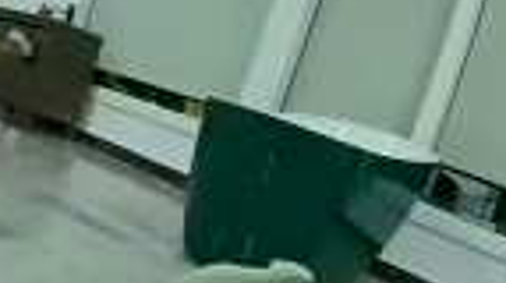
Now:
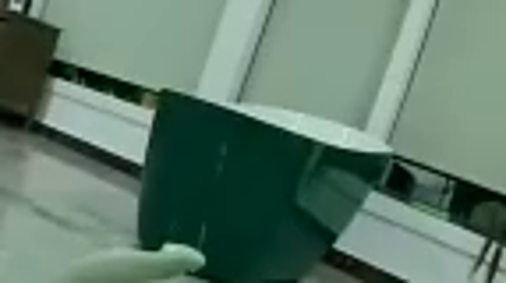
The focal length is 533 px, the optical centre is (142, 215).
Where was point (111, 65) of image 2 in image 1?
[155, 74]
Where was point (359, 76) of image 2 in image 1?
[404, 83]
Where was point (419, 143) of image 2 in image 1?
[464, 151]
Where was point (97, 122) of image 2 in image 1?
[140, 130]
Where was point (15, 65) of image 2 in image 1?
[60, 74]
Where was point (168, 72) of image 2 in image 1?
[212, 80]
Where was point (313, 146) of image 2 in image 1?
[360, 156]
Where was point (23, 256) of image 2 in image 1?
[70, 263]
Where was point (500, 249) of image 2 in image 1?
out of view
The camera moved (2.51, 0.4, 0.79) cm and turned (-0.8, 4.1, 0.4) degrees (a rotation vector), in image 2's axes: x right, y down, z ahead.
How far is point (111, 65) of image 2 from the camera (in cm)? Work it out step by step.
Match in image 1: (155, 74)
Lens distortion: small
Without the rotation = (155, 74) rotated by (0.8, -4.1, -0.4) degrees = (116, 66)
Shift in x = 116 - 111 = 5 px, too small to triangulate
Estimated depth ~ 361.7 cm
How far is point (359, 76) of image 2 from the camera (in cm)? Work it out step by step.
Match in image 1: (404, 83)
Lens distortion: too large to triangulate
Estimated depth ~ 275.8 cm
